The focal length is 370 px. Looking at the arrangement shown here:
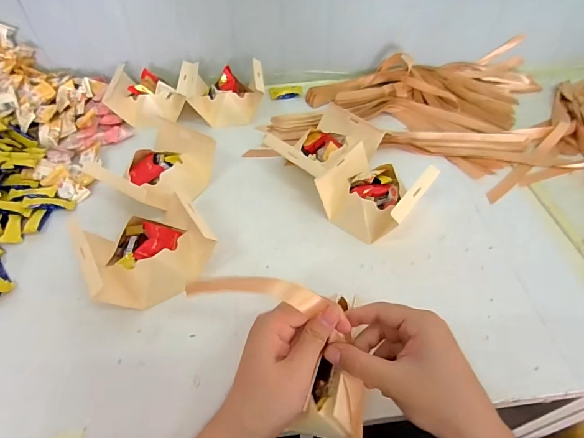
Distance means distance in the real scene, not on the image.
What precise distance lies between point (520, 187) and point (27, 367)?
72.6 cm

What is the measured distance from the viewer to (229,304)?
46.5cm

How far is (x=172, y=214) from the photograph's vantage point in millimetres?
543

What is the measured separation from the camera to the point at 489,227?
0.55m

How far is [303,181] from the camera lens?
605 mm

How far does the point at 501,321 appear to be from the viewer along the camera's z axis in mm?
450

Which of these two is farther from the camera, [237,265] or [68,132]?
[68,132]

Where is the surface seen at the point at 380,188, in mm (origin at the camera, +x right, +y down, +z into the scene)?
(131, -45, 534)

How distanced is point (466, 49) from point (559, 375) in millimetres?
699

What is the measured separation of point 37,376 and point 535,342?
22.41 inches

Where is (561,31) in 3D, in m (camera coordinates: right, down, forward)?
(0.588, -0.408, 0.784)

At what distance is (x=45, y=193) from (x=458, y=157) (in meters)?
0.68

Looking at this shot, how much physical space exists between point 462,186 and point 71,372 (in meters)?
0.60

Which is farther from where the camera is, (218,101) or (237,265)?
(218,101)

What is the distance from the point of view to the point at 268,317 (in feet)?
1.08

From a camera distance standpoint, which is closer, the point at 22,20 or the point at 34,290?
the point at 34,290

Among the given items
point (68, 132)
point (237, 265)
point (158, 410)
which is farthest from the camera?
point (68, 132)

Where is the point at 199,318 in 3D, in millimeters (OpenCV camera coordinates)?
(-114, 122, 455)

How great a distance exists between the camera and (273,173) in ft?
2.03

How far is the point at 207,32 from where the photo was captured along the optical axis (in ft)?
2.43

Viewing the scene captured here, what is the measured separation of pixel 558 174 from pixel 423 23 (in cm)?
42.2

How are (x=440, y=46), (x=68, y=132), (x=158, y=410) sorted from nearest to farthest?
1. (x=158, y=410)
2. (x=68, y=132)
3. (x=440, y=46)

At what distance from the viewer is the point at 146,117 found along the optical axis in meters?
0.72
